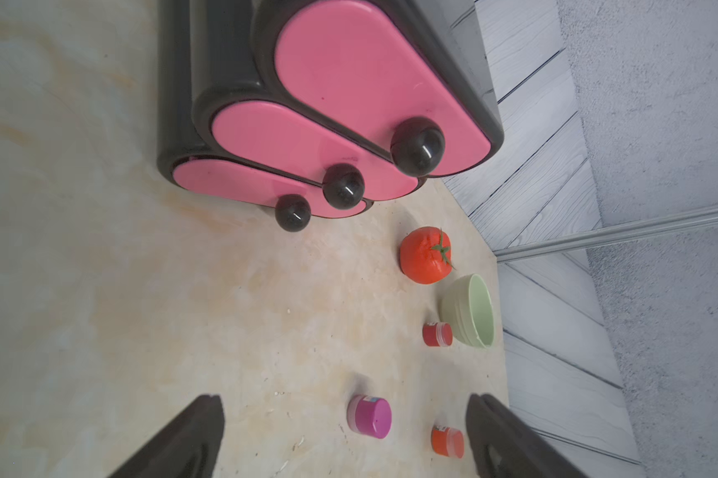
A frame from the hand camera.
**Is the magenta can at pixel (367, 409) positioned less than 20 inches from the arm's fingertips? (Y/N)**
Y.

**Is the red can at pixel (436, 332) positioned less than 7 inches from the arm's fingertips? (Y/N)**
N.

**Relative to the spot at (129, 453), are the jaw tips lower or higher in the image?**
Higher.

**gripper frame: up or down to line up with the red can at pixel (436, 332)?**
Down.

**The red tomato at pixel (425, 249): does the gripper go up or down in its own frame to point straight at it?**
Down.

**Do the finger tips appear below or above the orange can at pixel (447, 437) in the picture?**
Above.

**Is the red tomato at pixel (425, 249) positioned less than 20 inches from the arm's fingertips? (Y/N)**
Y.

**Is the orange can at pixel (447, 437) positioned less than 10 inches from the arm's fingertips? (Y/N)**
N.

